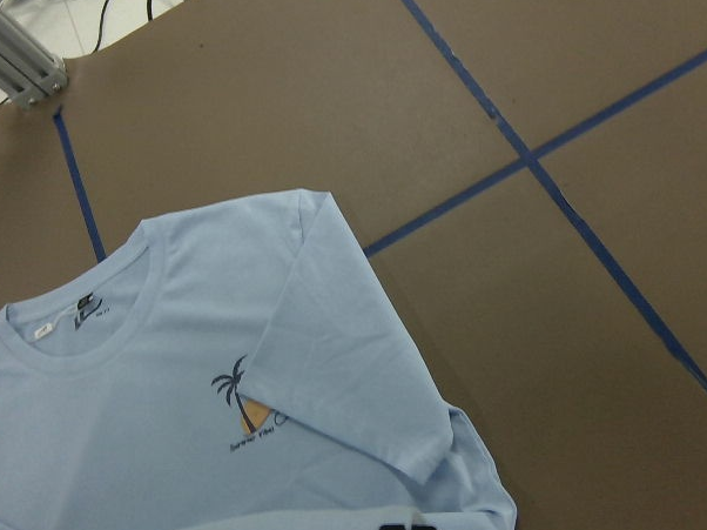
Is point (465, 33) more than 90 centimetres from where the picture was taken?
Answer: Nope.
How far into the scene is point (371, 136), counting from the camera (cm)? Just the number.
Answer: 52.0
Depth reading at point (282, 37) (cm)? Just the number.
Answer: 59.1
